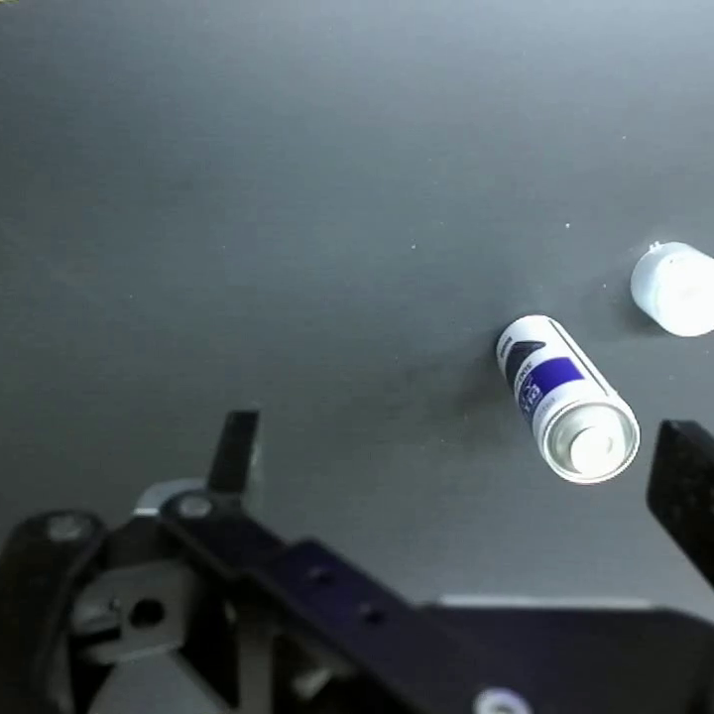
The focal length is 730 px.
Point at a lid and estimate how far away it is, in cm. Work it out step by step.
Position in the image: (685, 289)
Edges: (662, 327), (703, 252)
Apparent size = sqrt((703 - 662)**2 + (327 - 252)**2) = 85 px
Physical size ~ 6.0 cm
Distance from the camera = focal length * physical size / apparent size = 730 * 6.0 / 85 = 51.5 cm
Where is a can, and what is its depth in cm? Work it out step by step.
Position in the image: (562, 397)
Edges: (530, 421), (601, 374)
Apparent size = sqrt((601 - 530)**2 + (421 - 374)**2) = 85 px
Physical size ~ 5.6 cm
Distance from the camera = focal length * physical size / apparent size = 730 * 5.6 / 85 = 48.1 cm
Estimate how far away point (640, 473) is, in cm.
65.6
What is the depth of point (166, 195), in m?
0.585
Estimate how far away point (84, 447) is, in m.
0.669
